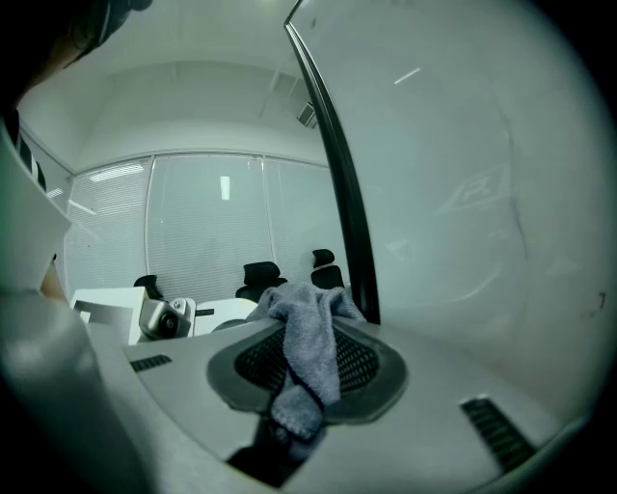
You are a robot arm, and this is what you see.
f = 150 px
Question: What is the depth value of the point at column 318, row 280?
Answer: 1370 mm.

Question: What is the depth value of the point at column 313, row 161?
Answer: 1690 mm.

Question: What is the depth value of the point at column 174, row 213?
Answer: 968 mm.

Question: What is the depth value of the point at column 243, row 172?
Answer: 1289 mm.

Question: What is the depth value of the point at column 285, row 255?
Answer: 1414 mm.

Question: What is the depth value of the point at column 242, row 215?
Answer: 1255 mm.

